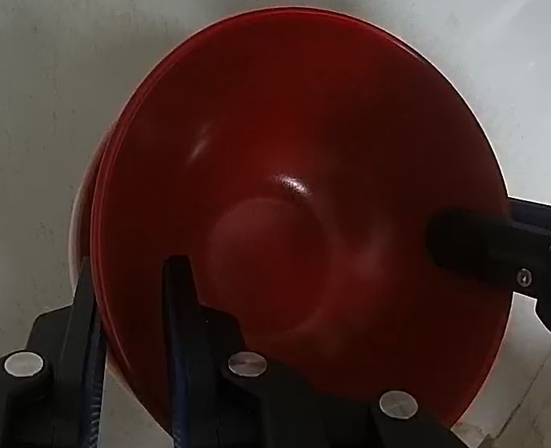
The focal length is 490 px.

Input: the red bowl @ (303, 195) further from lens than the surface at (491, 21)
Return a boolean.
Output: False
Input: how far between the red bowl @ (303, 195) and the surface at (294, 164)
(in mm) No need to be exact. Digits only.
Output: 11
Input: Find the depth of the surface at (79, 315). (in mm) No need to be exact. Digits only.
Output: 87
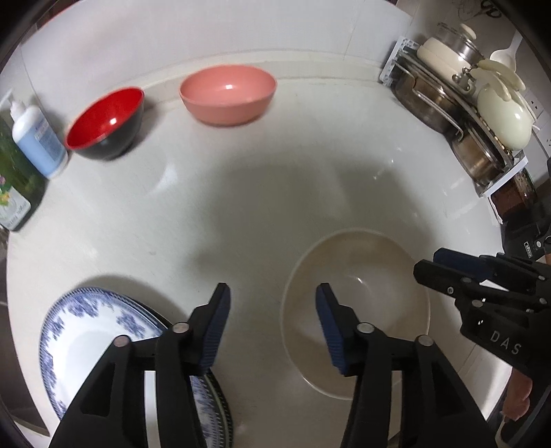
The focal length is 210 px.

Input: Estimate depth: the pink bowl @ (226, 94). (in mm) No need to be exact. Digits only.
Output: 250
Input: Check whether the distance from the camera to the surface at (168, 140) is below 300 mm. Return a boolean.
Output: True
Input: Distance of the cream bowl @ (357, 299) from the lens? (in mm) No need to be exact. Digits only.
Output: 174
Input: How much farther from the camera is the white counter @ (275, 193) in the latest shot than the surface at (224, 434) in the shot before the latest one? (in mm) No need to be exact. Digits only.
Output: 140
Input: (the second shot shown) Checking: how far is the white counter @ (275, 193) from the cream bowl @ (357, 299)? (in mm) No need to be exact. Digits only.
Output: 132
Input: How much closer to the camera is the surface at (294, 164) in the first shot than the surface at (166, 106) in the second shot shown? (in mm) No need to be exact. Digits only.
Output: 93
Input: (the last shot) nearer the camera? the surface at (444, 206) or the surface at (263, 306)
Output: surface at (263, 306)
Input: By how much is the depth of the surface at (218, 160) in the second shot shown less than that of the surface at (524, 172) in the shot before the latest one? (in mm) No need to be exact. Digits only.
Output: 77
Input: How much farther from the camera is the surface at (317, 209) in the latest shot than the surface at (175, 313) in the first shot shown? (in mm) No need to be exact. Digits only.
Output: 116
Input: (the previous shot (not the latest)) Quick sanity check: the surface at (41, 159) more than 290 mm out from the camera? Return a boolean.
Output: False
